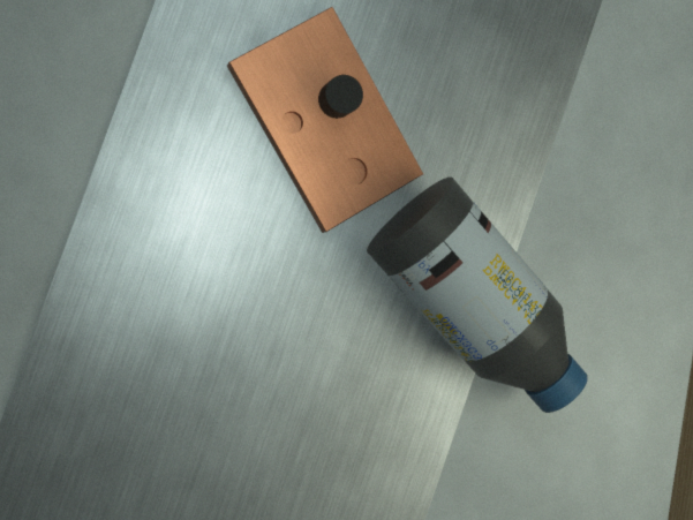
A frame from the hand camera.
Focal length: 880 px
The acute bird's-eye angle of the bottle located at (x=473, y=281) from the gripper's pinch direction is 48°.
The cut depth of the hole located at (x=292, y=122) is 0.2 in.
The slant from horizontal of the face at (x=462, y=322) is 46°.
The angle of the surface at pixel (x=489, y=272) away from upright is 82°.
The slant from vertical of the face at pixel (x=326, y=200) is 90°.
